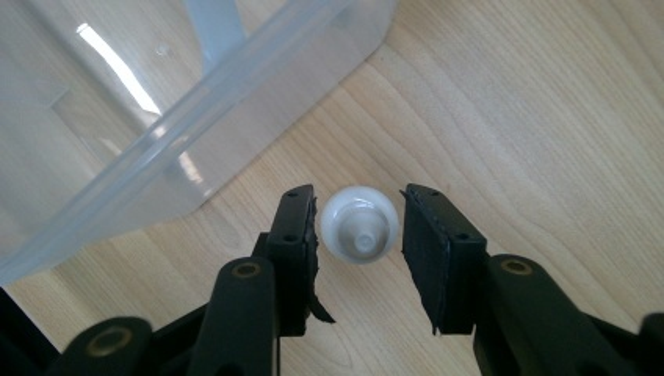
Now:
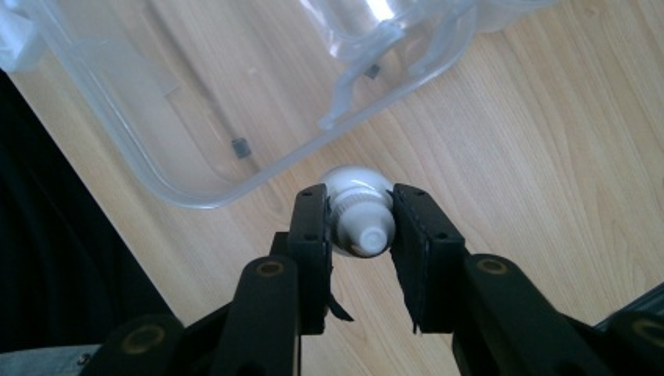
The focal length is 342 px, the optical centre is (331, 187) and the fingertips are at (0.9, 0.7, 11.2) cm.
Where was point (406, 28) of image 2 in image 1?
out of view
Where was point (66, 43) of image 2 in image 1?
out of view
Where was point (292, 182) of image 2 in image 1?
[247, 200]
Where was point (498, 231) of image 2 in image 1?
[582, 223]
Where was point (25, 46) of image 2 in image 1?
out of view
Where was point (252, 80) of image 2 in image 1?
[166, 61]
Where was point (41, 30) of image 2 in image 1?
out of view
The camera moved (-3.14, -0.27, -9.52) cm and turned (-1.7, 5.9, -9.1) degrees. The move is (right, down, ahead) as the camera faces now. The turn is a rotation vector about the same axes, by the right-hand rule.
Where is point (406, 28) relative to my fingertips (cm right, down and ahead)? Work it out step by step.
Match in image 1: out of view, so can't triangulate
Estimated depth ≈ 26.7 cm
Right of the camera = (x - centre x) * depth / focal length = (406 - 331) * 26.7 / 342 = 5.9 cm
Down from the camera = (y - centre y) * depth / focal length = (28 - 187) * 26.7 / 342 = -12.4 cm
Offset = (right, down, depth) - fingertips = (5.9, -12.4, 26.7) - (0.9, 0.7, 11.2) = (5.0, -13.1, 15.5) cm
Would closing now pinch that exact spot? no
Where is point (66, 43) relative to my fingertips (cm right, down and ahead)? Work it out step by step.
Match in image 1: out of view, so can't triangulate
Estimated depth ≈ 16.5 cm
Right of the camera ≈ -12.9 cm
Down from the camera ≈ -7.1 cm
Offset = (right, down, depth) - fingertips = (-12.9, -7.1, 16.5) - (0.9, 0.7, 11.2) = (-13.8, -7.8, 5.3) cm
Would closing now pinch that exact spot? no
